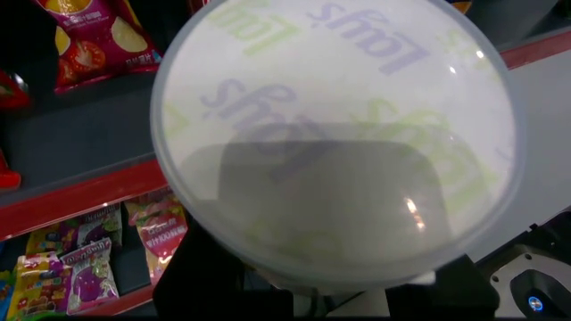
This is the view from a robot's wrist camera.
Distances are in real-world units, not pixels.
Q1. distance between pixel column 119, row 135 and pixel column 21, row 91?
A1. The distance is about 7.5 in.

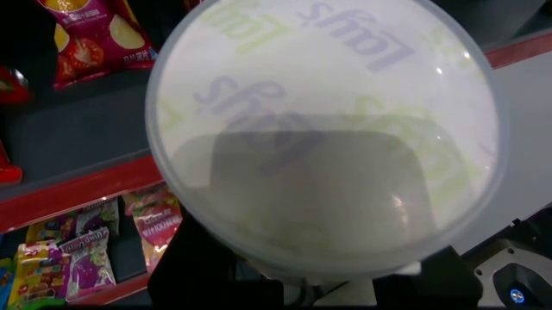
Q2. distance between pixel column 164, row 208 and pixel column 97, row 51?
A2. The distance is about 16.2 in.

